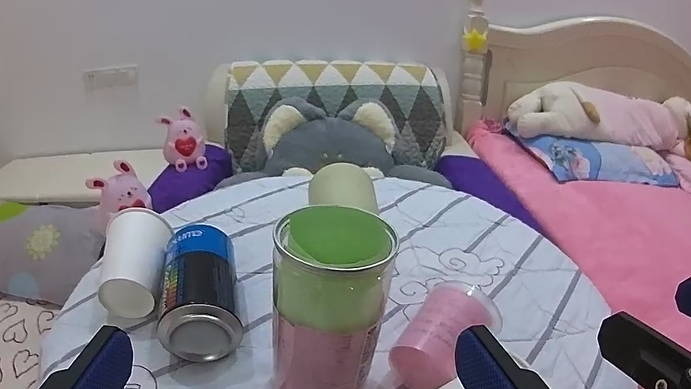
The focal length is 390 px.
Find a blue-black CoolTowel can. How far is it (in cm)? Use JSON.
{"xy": [198, 321], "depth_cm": 26.3}
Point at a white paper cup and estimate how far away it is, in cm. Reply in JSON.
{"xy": [139, 235], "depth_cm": 33.9}
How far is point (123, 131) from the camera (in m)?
1.401
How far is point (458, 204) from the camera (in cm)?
49.2
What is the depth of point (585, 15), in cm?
100.9
